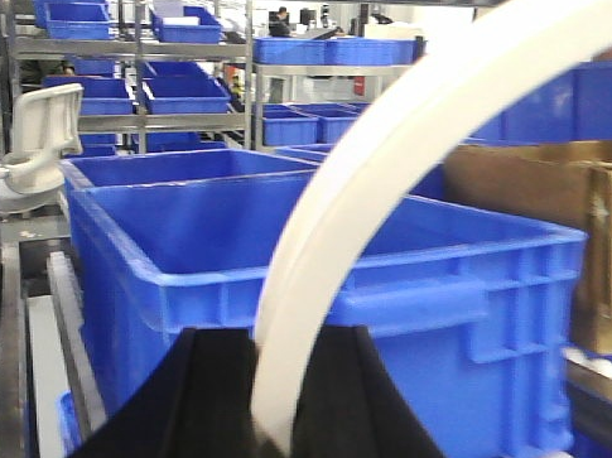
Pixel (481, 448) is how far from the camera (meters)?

~0.475 m.

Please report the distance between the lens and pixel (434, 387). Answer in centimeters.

~44.0 cm.

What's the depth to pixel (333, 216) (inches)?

~3.7 in.

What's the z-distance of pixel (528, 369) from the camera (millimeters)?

~475 mm.

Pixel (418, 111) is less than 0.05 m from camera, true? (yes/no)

No.

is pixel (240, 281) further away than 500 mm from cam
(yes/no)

No.

